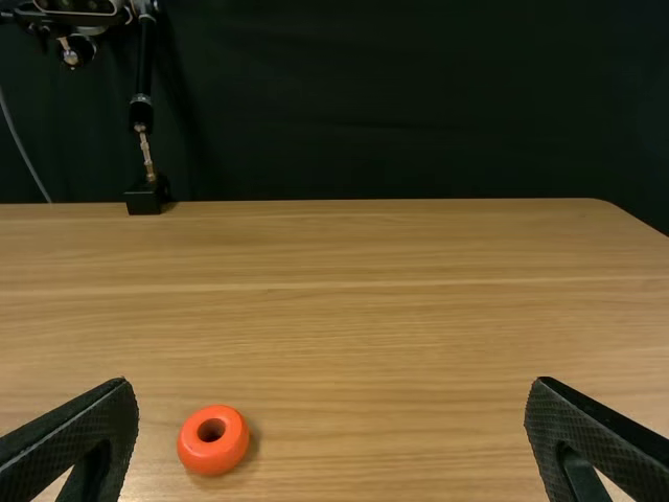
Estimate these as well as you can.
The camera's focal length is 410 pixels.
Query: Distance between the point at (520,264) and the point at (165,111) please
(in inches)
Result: I'd say 22.7 inches.
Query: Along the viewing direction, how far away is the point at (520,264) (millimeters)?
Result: Looks like 462 millimeters.
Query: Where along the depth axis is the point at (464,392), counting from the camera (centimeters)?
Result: Looks like 30.1 centimeters.
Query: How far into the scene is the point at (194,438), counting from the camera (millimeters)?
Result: The point at (194,438) sits about 245 millimeters away.
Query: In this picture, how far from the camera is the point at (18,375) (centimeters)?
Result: Looks like 31.4 centimeters.
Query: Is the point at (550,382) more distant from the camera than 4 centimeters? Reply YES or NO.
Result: YES.
